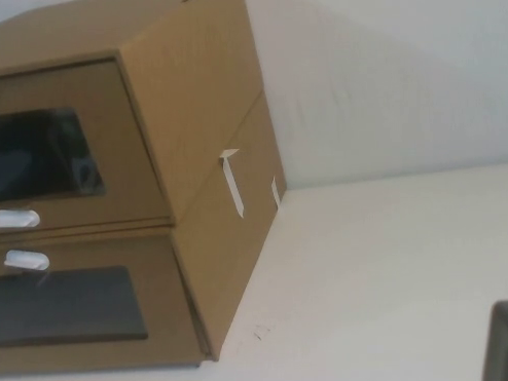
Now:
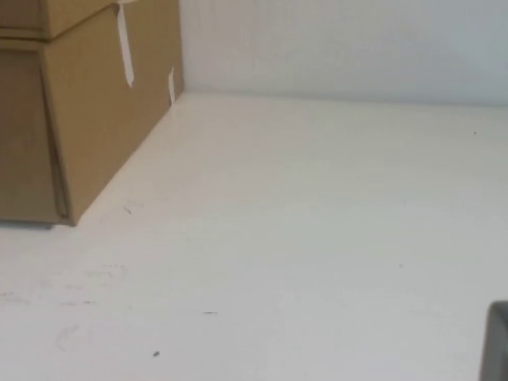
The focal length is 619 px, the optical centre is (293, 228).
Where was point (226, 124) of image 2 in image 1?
[330, 221]
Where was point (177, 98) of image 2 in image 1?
[282, 199]
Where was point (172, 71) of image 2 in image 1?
[273, 179]
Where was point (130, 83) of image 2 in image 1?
[241, 214]
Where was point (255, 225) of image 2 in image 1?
[371, 336]
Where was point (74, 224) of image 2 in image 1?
[216, 359]
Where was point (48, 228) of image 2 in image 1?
[197, 366]
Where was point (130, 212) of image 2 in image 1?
[260, 337]
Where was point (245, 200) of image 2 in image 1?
[358, 308]
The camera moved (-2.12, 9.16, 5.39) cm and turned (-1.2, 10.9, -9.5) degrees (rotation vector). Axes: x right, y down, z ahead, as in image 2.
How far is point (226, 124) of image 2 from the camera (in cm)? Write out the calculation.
In image 1: (330, 221)
Lens distortion: small
Without the rotation = (330, 221) rotated by (1.2, -10.9, 9.5) degrees = (214, 204)
Shift in y = 204 − 124 = 80 px
Pixels from centre = 204 − 228 = -24 px
Depth = (focal length × move down − pixels from centre × move ahead) / shift = (619 × 9.16 − (-24) × 5.39) / 80 = (5670.04 − (-129.36)) / 80 = 5799.4 / 80 = 72.5 cm
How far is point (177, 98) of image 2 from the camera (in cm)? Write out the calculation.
In image 1: (282, 199)
Lens distortion: small
Without the rotation = (282, 199) rotated by (1.2, -10.9, 9.5) degrees = (169, 174)
Shift in y = 174 − 98 = 76 px
Pixels from centre = 174 − 228 = -54 px
Depth = (focal length × move down − pixels from centre × move ahead) / shift = (619 × 9.16 − (-54) × 5.39) / 76 = (5670.04 − (-291.06)) / 76 = 5961.1 / 76 = 78.4 cm
